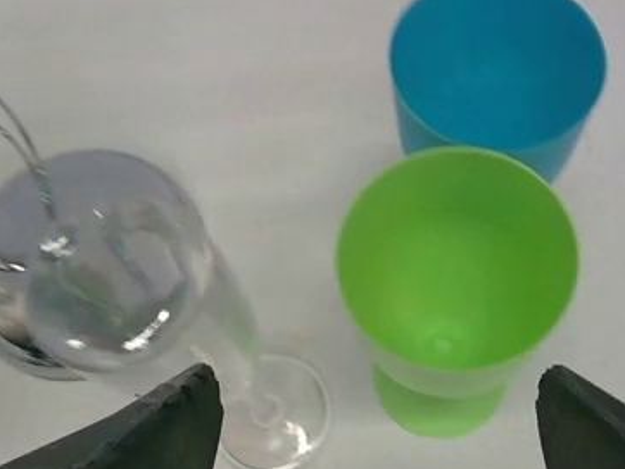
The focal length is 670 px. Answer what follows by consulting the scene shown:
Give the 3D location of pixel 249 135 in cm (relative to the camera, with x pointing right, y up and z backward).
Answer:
(-4.0, 6.5, -46.0)

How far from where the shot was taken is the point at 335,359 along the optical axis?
15.12 inches

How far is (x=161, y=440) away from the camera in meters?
0.11

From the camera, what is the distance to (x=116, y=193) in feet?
1.42

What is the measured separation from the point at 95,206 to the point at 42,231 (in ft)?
0.12

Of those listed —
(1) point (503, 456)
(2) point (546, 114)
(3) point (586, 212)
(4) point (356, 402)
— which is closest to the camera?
(2) point (546, 114)

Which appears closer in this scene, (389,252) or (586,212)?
(389,252)

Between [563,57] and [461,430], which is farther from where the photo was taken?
[461,430]

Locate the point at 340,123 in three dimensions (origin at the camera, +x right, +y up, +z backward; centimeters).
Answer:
(2.0, 7.3, -45.4)

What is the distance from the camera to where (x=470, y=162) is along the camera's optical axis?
0.24 meters

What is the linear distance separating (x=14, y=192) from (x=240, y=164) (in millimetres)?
148

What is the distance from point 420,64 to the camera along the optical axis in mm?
294

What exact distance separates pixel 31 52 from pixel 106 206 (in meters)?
0.16

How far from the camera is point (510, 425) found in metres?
0.35

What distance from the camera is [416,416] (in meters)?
0.35

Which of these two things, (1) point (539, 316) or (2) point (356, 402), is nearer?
(1) point (539, 316)

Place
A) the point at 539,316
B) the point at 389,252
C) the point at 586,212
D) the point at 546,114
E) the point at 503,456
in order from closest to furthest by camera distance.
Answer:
the point at 539,316 → the point at 389,252 → the point at 546,114 → the point at 503,456 → the point at 586,212

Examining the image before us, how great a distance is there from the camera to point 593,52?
0.855 ft

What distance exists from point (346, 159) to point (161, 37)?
0.17m

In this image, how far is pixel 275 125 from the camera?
1.513 feet

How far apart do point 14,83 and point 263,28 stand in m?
0.18

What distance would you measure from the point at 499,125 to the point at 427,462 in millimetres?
181

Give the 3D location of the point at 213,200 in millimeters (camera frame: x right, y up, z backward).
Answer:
(-62, 21, -442)
